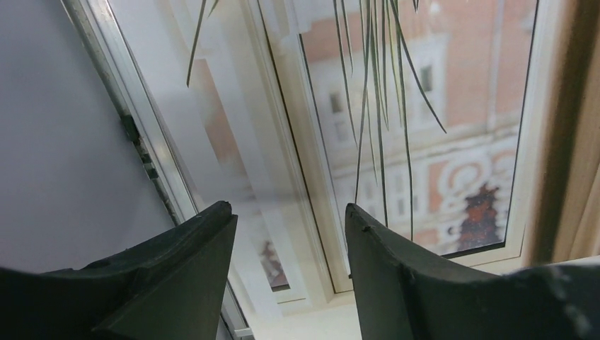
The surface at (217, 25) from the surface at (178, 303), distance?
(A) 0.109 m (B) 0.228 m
A
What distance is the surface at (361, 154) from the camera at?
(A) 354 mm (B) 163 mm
B
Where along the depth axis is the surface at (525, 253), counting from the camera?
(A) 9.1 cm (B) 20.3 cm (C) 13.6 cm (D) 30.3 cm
B
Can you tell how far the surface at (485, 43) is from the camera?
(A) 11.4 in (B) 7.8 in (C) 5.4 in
C
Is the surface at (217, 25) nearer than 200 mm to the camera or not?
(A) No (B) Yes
B
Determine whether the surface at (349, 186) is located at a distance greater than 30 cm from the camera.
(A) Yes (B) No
B
